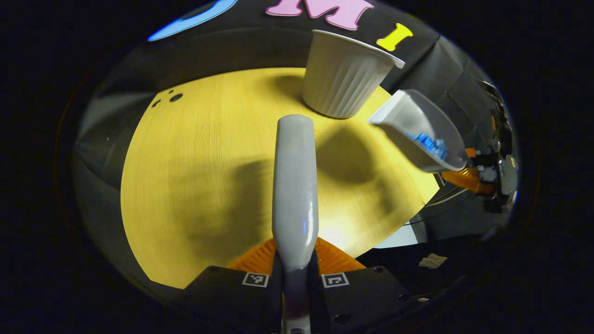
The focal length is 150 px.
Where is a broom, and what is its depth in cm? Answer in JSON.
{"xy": [294, 186], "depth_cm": 11.3}
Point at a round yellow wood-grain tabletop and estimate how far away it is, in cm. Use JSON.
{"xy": [200, 157], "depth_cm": 26.3}
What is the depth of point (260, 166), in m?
0.278
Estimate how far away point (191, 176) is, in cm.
24.3
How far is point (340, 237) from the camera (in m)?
0.238
